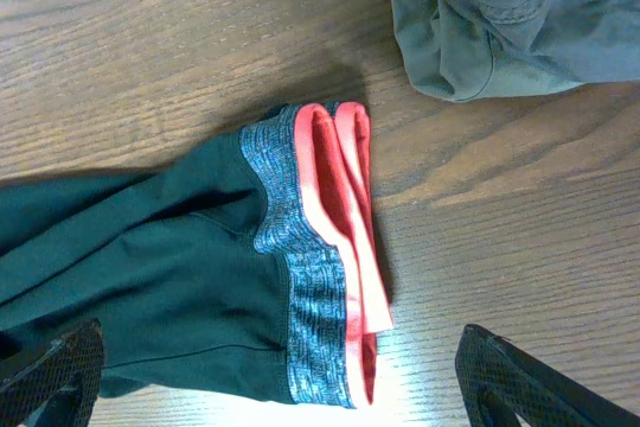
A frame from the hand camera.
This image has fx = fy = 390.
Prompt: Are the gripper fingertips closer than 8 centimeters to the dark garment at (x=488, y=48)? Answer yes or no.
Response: no

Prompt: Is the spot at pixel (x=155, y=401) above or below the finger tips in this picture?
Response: below

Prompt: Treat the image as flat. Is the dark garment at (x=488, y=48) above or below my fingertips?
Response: above

